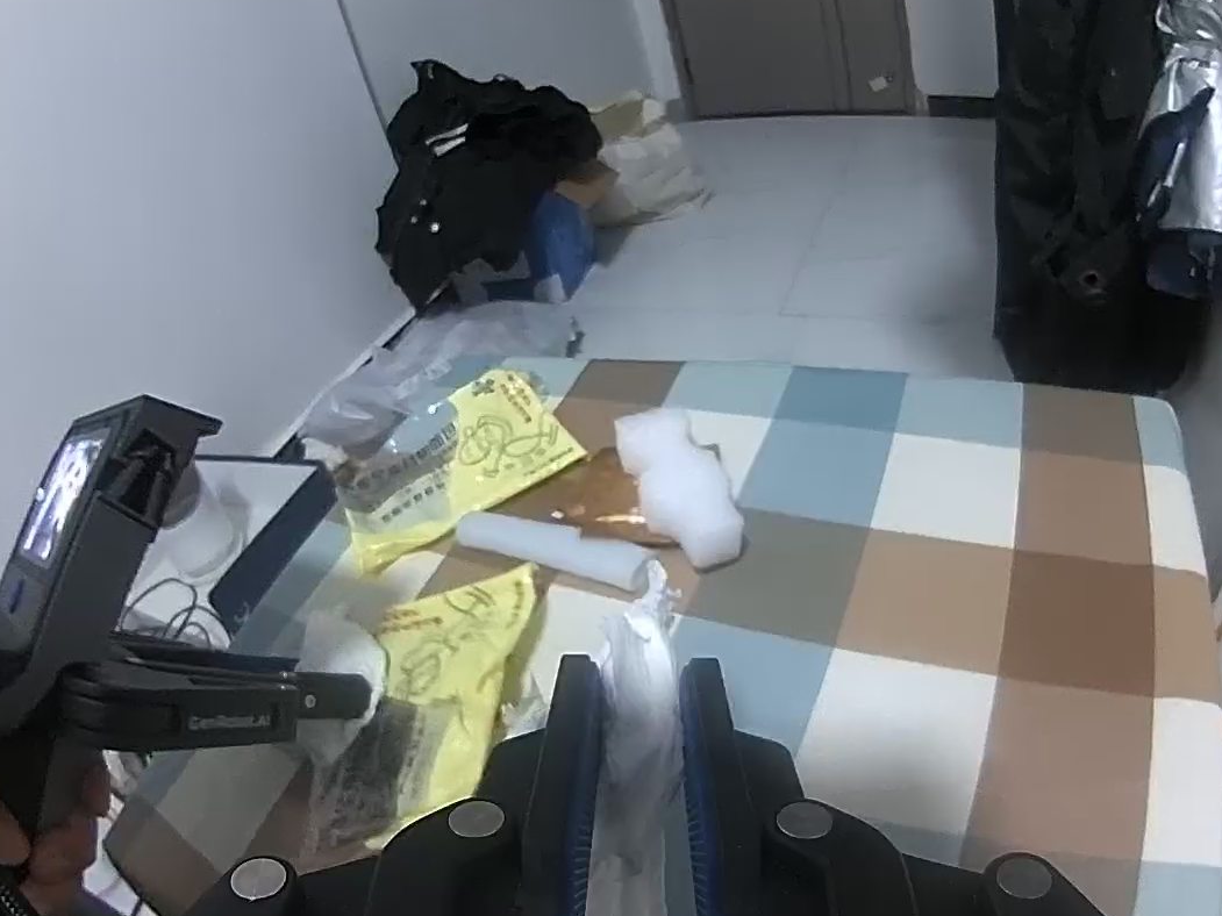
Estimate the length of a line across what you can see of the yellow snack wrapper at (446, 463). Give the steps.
Real size ≈ 12.6 cm
Edge pixels: (347, 519), (547, 408)
Size in the image = sqrt((547 - 347)^2 + (519 - 408)^2) = 229 px
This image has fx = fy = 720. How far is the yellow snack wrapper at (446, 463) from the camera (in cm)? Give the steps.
Distance = focal length * real size / size in the image = 720 * 12.6 / 229 = 39.6 cm
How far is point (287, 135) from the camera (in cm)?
103.7
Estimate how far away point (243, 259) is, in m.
1.016
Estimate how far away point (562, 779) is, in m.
0.092
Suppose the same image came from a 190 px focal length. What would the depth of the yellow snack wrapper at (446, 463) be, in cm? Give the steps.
Distance = focal length * real size / size in the image = 190 * 12.6 / 229 = 10.5 cm
